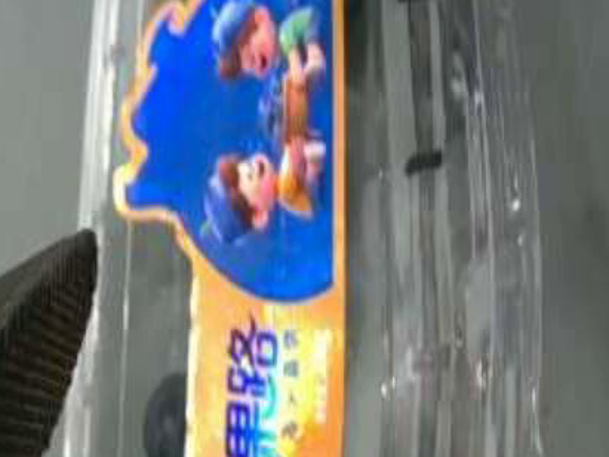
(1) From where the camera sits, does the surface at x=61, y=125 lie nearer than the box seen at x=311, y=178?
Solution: Nope.
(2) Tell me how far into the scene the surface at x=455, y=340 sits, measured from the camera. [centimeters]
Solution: I'd estimate 16.5 cm.
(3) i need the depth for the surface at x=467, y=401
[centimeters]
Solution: 16.0 cm.
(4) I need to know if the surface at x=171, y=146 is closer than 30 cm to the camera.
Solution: Yep.
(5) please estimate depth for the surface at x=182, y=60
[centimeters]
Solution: Roughly 18.3 cm.
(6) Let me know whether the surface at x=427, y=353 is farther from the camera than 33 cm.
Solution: Nope.
